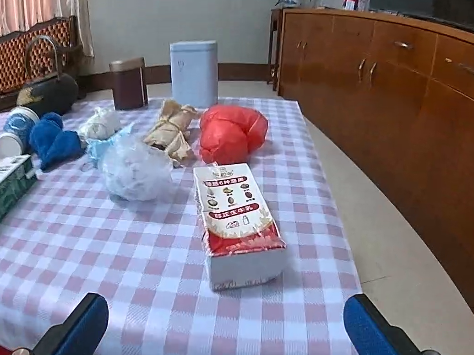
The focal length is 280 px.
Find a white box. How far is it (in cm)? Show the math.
Pixel: (244, 244)
Edge pixels: (204, 229), (273, 220)
Size in the image = sqrt((273 - 204)**2 + (229 - 220)**2) = 70 px
Actual size ~ 4.8 cm
Depth = focal length * actual size / size in the image = 280 * 4.8 / 70 = 19.2 cm
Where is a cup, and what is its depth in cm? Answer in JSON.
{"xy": [12, 143], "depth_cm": 33.2}
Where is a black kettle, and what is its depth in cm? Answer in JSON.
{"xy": [48, 94], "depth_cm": 45.0}
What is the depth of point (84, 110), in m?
0.530
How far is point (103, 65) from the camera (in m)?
2.227
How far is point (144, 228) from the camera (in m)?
0.237
